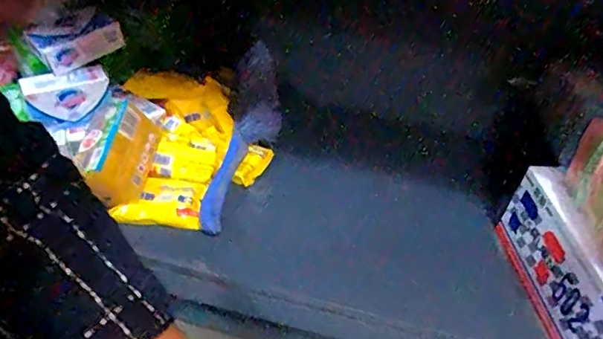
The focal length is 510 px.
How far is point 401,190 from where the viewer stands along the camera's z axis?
72.8 centimetres

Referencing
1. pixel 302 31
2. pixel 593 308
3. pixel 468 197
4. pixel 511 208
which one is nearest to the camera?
pixel 593 308

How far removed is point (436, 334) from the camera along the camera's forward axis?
2.219 ft

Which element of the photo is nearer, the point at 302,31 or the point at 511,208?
the point at 302,31

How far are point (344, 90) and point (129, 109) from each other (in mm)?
261

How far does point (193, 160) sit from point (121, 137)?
0.306 ft

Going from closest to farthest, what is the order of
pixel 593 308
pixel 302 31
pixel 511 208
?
pixel 593 308 < pixel 302 31 < pixel 511 208

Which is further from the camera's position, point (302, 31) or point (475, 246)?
point (475, 246)

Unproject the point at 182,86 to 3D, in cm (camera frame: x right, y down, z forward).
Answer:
(-16.7, -11.6, 71.5)

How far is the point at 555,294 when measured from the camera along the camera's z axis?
0.549m

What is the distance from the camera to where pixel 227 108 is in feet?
2.323

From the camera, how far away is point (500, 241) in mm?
651

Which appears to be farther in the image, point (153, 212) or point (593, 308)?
point (153, 212)

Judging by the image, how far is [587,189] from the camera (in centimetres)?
53.6

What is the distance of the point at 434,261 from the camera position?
0.708 m

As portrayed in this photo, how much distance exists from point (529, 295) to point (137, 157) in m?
0.493

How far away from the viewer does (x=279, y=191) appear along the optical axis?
0.732 m

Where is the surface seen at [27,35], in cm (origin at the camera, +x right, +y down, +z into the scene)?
(-33.0, -16.1, 61.3)

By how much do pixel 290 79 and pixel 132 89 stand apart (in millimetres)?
243

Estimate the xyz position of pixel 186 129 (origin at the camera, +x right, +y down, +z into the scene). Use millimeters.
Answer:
(-156, -54, 689)

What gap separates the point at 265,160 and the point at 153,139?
0.153 m

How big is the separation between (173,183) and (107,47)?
0.617ft

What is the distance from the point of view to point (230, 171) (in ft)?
2.203
